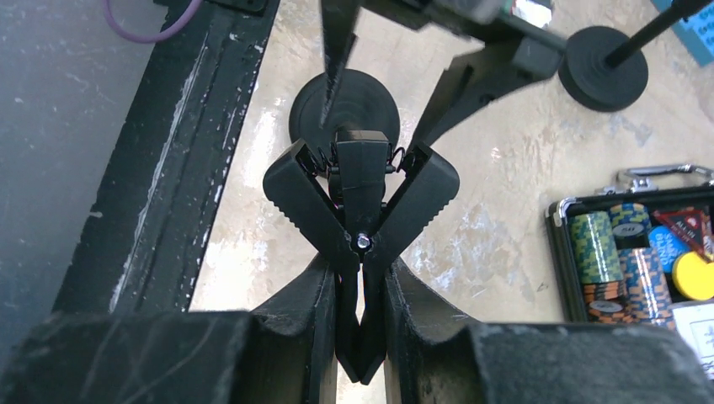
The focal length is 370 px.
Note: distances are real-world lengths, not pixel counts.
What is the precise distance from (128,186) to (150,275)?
0.296ft

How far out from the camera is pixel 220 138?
14.88 inches

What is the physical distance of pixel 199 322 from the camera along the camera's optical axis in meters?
0.036

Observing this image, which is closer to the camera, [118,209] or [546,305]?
[118,209]

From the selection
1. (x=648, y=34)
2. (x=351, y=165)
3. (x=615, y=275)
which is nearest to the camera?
(x=351, y=165)

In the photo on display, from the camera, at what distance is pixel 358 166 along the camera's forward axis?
0.367ft

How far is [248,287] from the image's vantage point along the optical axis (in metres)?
0.354

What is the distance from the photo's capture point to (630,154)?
428 mm

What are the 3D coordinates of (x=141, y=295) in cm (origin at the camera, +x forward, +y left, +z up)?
(33.8, 20.7, -8.3)

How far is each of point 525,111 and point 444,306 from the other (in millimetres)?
405

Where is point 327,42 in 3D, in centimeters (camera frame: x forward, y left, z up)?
(19.1, 1.9, 8.6)

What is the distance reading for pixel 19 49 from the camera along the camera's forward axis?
36.8cm

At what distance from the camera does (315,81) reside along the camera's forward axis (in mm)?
391

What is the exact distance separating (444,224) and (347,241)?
290 millimetres

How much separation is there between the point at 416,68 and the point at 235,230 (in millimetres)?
269

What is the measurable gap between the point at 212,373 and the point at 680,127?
0.585 m

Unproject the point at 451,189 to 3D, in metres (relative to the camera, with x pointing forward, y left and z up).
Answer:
(0.111, -0.027, 0.005)

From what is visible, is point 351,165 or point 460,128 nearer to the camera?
point 351,165

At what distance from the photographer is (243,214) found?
0.368 m

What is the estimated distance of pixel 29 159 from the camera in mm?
348

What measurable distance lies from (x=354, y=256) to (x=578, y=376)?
8.2 centimetres

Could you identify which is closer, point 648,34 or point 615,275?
point 615,275

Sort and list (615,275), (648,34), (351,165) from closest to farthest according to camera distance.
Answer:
(351,165), (615,275), (648,34)
